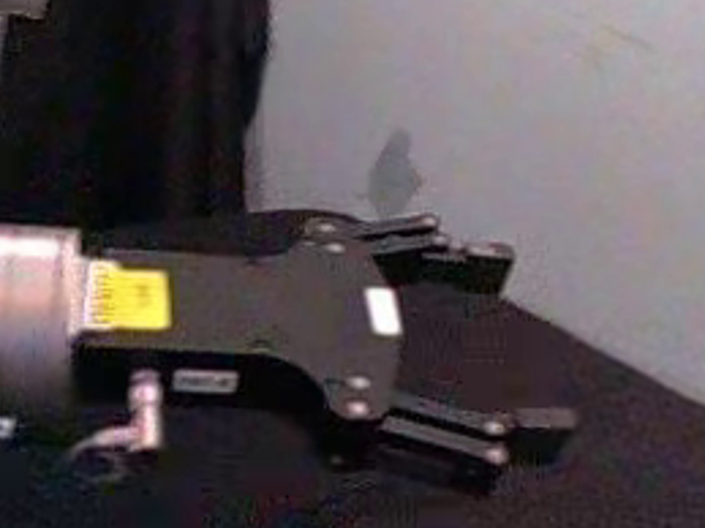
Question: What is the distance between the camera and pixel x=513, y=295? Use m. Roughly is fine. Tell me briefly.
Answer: 0.71 m, roughly.

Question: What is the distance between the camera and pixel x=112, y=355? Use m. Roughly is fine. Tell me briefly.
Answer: 0.31 m, roughly.

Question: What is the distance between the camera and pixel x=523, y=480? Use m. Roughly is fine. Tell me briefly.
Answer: 0.50 m, roughly.

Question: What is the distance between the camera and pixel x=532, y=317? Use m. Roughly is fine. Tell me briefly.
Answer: 0.68 m, roughly.

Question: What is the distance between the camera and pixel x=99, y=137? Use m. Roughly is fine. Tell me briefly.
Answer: 0.95 m, roughly.

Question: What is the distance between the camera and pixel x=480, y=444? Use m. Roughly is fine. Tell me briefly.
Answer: 0.31 m, roughly.

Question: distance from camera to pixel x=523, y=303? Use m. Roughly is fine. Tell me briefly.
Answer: I'd say 0.70 m.

